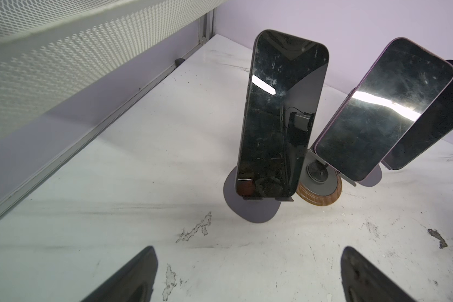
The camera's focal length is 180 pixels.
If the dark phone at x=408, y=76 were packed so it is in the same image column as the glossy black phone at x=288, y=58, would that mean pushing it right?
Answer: no
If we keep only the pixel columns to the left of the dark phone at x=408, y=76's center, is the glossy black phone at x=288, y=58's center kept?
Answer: yes
